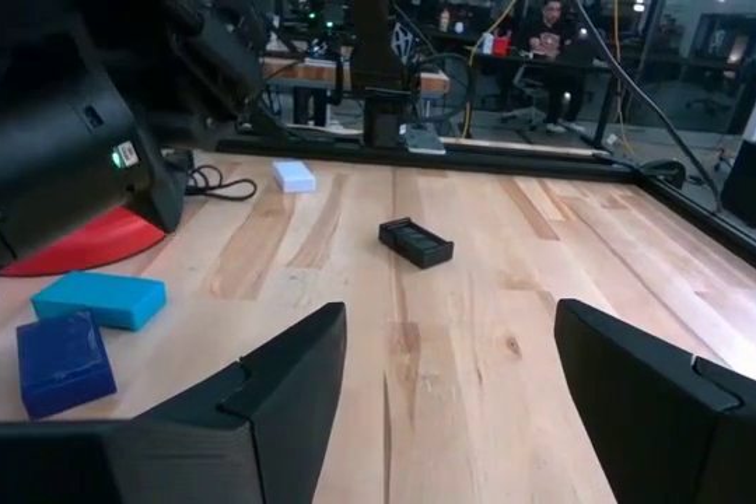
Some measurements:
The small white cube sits 0.490 m from the camera.
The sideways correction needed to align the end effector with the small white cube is 0.145 m left.
